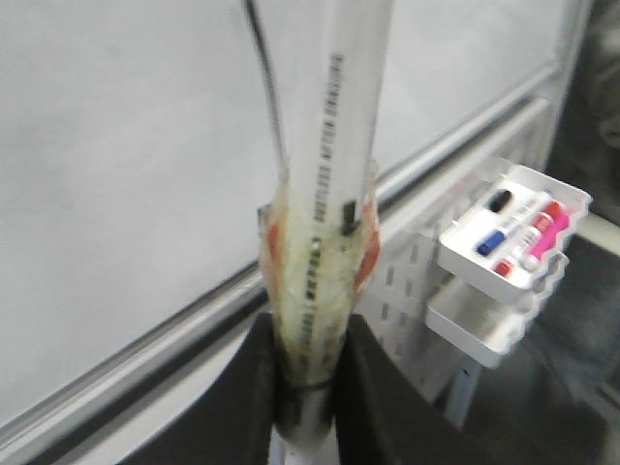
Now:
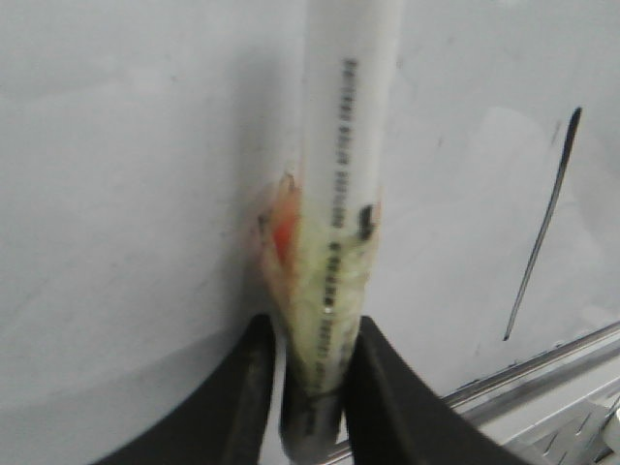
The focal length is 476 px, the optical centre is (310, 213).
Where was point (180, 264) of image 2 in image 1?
out of view
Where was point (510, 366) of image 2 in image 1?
hidden
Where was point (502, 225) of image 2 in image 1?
[239, 110]
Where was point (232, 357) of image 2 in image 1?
on the gripper
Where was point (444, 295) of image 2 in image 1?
[211, 182]
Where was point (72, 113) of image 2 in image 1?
out of view
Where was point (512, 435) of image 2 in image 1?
hidden
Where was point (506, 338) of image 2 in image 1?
hidden
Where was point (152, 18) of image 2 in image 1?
out of view
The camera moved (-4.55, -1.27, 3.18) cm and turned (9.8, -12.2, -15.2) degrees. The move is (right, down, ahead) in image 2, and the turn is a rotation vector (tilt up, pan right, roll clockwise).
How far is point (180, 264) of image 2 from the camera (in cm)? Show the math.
Same point in image 1: out of view, so can't triangulate
Estimated depth ≈ 11.1 cm
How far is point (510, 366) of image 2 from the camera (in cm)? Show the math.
Same point in image 1: hidden, so can't triangulate
Estimated depth ≈ 21.9 cm
